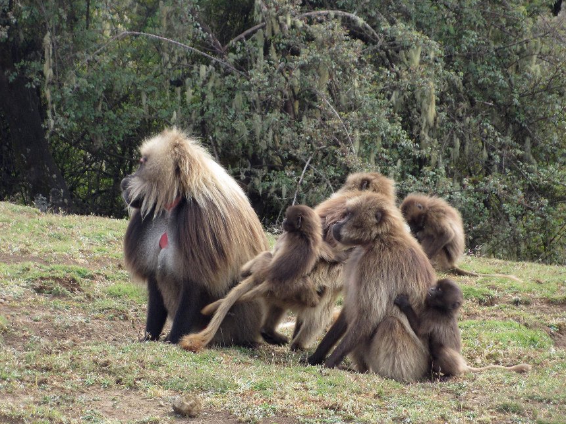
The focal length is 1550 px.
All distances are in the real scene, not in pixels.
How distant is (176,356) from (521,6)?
2058 cm

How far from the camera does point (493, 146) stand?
2881cm

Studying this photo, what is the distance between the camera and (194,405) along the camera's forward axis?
8.67 meters

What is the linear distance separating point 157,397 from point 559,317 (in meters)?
7.36

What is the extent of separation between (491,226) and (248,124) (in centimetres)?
497

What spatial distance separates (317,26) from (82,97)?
5.01m

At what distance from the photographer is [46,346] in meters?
10.8

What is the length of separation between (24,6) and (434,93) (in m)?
7.13

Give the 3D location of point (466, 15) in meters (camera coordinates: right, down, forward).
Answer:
(3.49, -3.75, 29.66)

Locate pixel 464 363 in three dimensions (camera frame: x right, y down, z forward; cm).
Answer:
(137, 115, 1180)

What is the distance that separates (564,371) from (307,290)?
2101 millimetres

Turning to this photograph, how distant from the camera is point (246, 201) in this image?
12794mm

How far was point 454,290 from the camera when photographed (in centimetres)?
1118

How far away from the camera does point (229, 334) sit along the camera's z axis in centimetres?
1267

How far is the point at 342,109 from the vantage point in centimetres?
2599

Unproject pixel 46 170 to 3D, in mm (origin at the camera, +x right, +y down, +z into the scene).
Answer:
(-4432, -784, 29052)

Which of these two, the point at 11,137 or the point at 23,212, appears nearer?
the point at 23,212

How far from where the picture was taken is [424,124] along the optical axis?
2703 centimetres

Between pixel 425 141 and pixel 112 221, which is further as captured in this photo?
pixel 425 141

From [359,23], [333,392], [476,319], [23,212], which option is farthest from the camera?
[359,23]

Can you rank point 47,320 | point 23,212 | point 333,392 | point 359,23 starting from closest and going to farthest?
point 333,392 < point 47,320 < point 23,212 < point 359,23

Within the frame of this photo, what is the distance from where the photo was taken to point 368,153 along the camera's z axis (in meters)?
25.8

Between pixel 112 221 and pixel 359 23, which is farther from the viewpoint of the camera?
pixel 359 23
